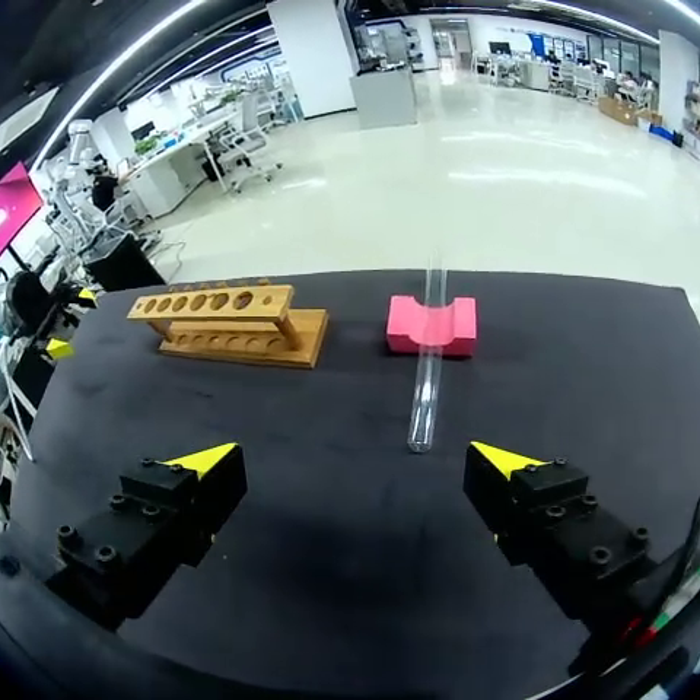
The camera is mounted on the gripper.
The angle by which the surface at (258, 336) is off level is 6 deg.
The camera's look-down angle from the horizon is 54 deg.
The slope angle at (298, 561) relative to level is 0 deg.
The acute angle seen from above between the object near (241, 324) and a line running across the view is 11 deg.
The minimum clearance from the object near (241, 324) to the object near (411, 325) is 7.2cm.
